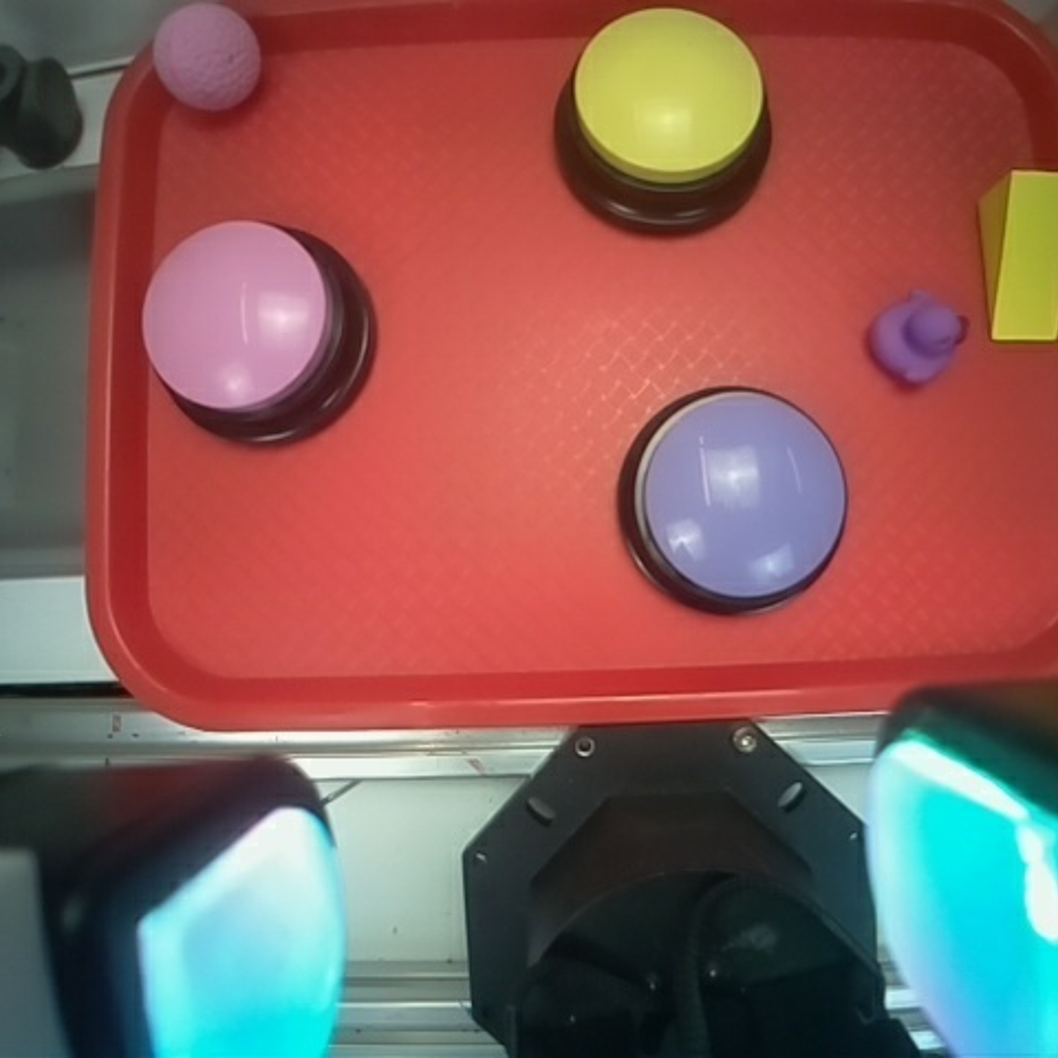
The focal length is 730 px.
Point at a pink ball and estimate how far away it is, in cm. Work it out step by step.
Position in the image: (208, 54)
Opposite edges: (153, 57), (261, 57)
Span in pixels = 261 − 153 = 108 px
Real span ≈ 4.1 cm
Depth = focal length × real span ÷ span in pixels = 730 × 4.1 ÷ 108 = 27.7 cm
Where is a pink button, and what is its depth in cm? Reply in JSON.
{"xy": [245, 320], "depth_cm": 25.4}
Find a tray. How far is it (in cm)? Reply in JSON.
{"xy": [494, 640], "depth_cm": 28.6}
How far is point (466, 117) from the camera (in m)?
0.296
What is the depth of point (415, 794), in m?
0.284
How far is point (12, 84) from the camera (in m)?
0.262
